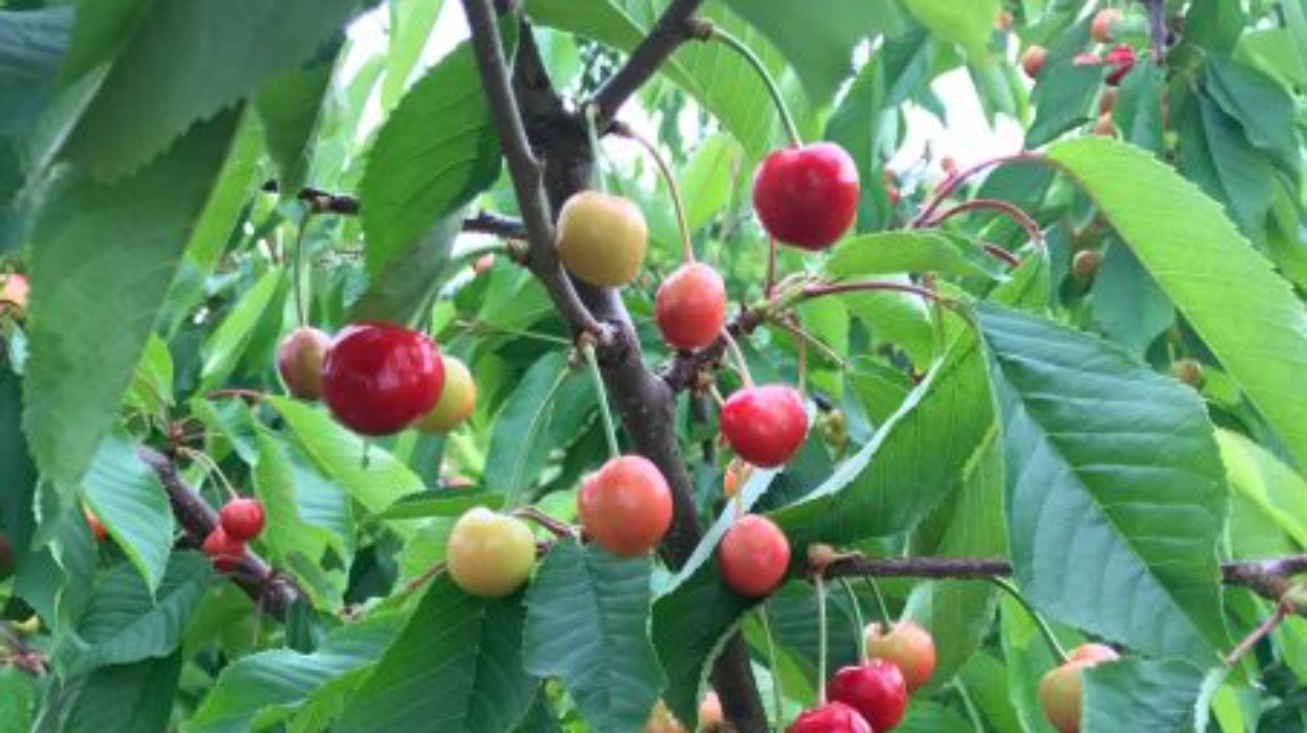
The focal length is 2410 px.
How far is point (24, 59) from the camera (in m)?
0.39
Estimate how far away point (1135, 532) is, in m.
0.46
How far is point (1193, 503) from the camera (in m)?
0.46
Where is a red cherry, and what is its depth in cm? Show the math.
Location: (382, 376)
Opposite edges: (324, 379), (445, 373)
Span in the image = √((445 - 324)² + (379 - 373)²) = 121 px
Actual span ≈ 2.4 cm
Distance from the camera = focal length × actual span / span in the image = 2410 × 2.4 / 121 = 47.8 cm
